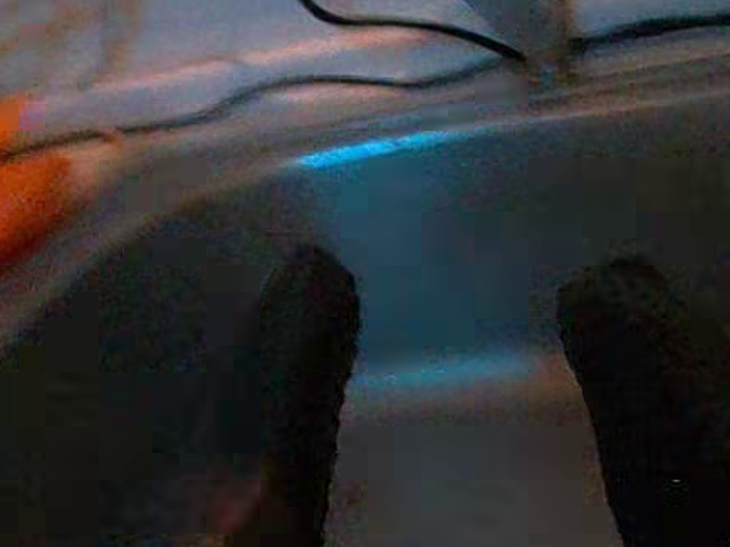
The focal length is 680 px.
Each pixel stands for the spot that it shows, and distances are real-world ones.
Input: What is the Euclidean distance between point 472,103 and point 351,202?
Output: approx. 8.7 cm
Input: Let me know whether point 423,423 is farther from the camera than 30 cm.
Output: yes
Input: 70 cm: is point 292,230 farther than that from the camera?
Output: no
Input: which of point 611,396 and point 638,240 does the camera see from farther away
Output: point 638,240
Input: What depth would a depth sensor at the camera report for point 351,202?
Output: approx. 36.5 cm
Input: Camera-to-point 564,78 range?
Output: approx. 35.6 cm
